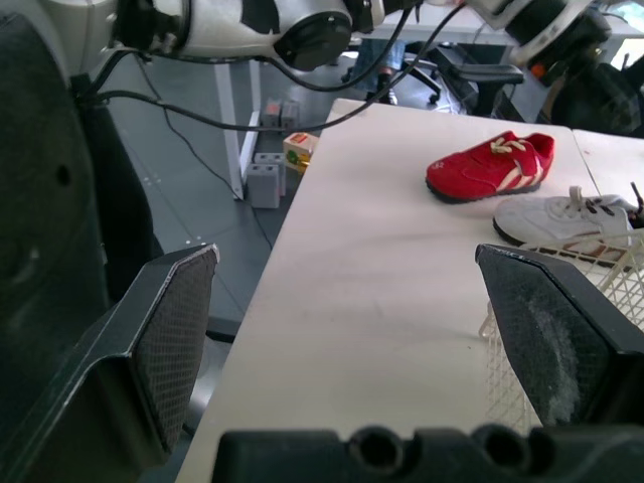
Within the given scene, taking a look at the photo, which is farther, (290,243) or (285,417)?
(290,243)

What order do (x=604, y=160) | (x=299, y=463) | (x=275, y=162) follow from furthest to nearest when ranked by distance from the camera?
(x=275, y=162) > (x=604, y=160) > (x=299, y=463)

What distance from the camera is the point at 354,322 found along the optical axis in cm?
36.1

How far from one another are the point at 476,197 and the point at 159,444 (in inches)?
18.56

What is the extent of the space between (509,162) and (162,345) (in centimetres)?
48.8

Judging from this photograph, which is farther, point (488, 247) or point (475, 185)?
point (475, 185)

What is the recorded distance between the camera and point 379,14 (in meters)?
0.352

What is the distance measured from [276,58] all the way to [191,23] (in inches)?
3.21

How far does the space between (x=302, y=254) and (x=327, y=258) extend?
1.08 inches

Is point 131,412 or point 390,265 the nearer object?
point 131,412

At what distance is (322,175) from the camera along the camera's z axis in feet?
1.714

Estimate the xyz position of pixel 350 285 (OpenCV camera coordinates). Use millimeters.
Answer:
(29, 43, 391)

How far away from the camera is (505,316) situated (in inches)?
3.52

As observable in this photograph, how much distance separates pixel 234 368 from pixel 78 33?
264mm

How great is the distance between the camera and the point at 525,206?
428 mm

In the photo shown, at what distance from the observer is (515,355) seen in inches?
3.31

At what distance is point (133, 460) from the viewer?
0.217 ft

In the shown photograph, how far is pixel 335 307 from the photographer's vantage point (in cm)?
37.3

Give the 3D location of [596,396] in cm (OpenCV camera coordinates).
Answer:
(4.4, 2.5, 6.2)

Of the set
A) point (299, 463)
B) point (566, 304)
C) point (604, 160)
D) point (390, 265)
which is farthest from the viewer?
point (604, 160)

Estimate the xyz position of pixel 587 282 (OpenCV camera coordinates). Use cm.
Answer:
(4.9, 0.8, 7.2)

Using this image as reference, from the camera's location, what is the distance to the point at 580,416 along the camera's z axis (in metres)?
0.064

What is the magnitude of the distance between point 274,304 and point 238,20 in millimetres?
245
